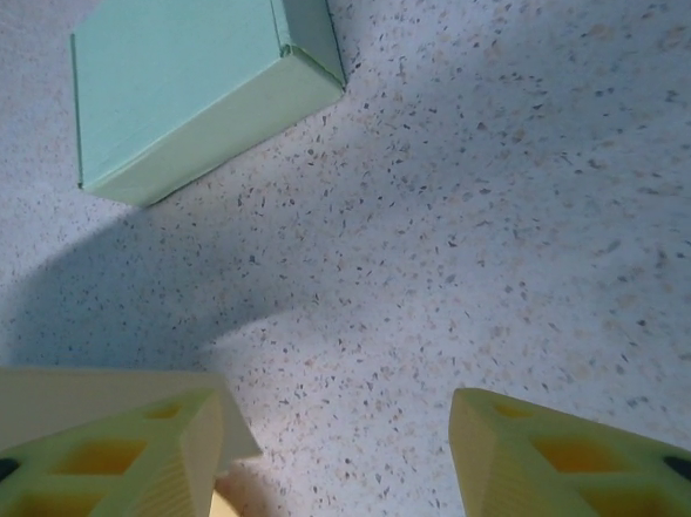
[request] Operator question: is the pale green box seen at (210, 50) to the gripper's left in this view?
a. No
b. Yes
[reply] b
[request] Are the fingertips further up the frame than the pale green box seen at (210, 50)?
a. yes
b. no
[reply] b
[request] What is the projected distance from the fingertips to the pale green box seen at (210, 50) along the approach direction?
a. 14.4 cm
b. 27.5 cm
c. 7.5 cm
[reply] a
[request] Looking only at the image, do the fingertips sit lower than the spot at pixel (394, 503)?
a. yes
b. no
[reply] b
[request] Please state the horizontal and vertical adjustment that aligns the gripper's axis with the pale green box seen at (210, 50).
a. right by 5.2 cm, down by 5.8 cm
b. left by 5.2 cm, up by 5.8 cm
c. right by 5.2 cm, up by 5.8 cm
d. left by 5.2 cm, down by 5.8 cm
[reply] b
